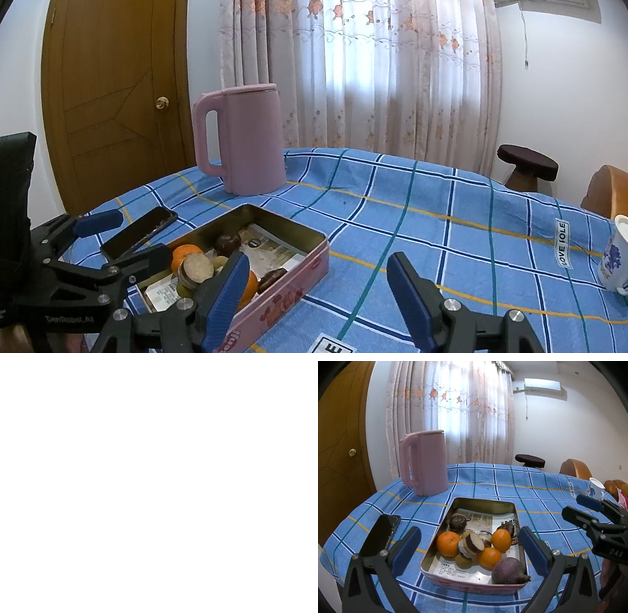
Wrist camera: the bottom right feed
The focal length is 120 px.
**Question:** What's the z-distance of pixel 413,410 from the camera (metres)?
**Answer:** The depth is 0.711 m.

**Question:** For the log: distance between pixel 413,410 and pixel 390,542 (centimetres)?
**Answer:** Looks like 97.7 cm.

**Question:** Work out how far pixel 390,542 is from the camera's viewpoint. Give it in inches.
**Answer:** Approximately 8.0 in.

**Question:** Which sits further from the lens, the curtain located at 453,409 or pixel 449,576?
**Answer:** The curtain located at 453,409, I'd say.

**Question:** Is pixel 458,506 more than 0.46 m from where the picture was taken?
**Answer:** No

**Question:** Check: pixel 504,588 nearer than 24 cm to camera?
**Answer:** Yes

